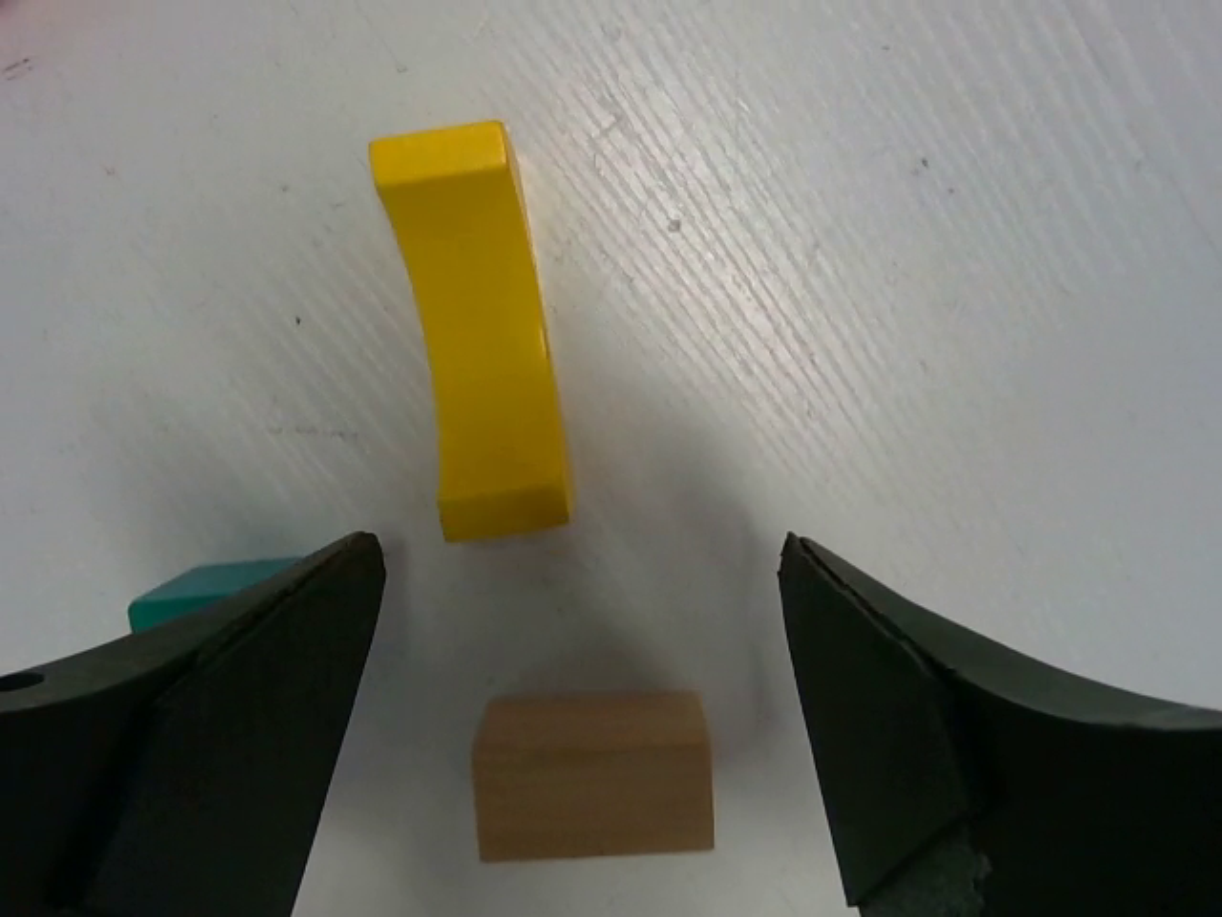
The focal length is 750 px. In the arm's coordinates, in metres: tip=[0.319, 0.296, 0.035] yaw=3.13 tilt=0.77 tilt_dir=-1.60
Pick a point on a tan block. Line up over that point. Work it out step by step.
Tan block: at (583, 774)
Spot straight below the gripper: (582, 532)
Offset right in the picture ≈ 0.001 m
Offset up in the picture ≈ -0.045 m
Picture right, in the arm's axes = (cos(yaw), sin(yaw)) = (cos(3.13), sin(3.13)) = (-1.000, 0.012)
Picture up, in the arm's axes = (-sin(yaw), cos(yaw)) = (-0.012, -1.000)
Move = offset right × picture right + offset up × picture up = 0.001 × (-1.000, 0.012) + (-0.045) × (-0.012, -1.000) = (0.000, 0.045) m
Target = tip + move = (0.319, 0.296) + (0.000, 0.045) = (0.319, 0.341) m
Distance to move = √(0.000² + 0.045²) = 0.045 m
Lined up before moving (within 0.02 m)? 0.045 ≥ 0.02, so no
